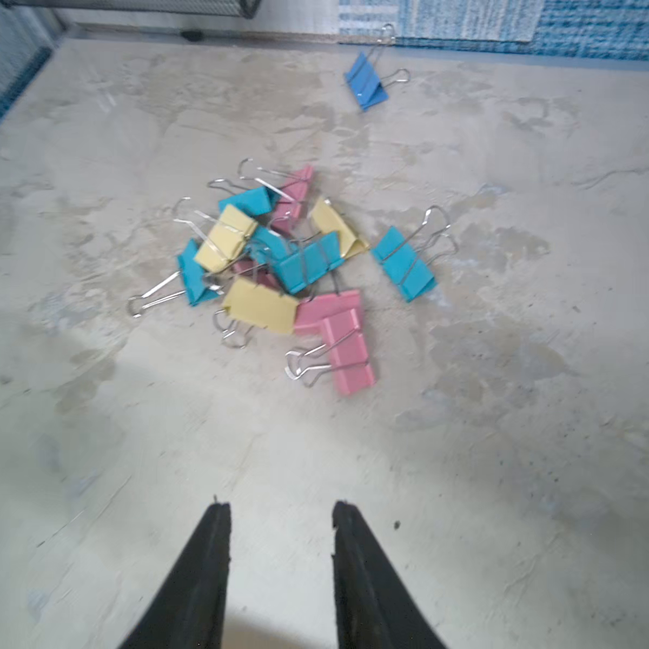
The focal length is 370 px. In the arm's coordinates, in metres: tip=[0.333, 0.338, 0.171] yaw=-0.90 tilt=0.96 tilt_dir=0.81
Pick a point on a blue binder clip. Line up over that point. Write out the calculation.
Blue binder clip: at (397, 255)
Going straight down, the gripper lands at: (331, 528)
Offset right in the picture: about 0.061 m
Offset up in the picture: about 0.172 m
Picture right, in the arm's axes = (cos(yaw), sin(yaw)) = (cos(-0.90), sin(-0.90)) = (0.622, -0.783)
Picture up, in the arm's axes = (-sin(yaw), cos(yaw)) = (0.783, 0.622)
Move = offset right * picture right + offset up * picture up = 0.061 * (0.622, -0.783) + 0.172 * (0.783, 0.622) = (0.173, 0.059) m
New position = tip + move = (0.333, 0.338) + (0.173, 0.059) = (0.506, 0.397) m
Length of the move = sqrt(0.173^2 + 0.059^2) = 0.183 m
Lined up to begin with (within 0.02 m)? 0.183 >= 0.02, so no
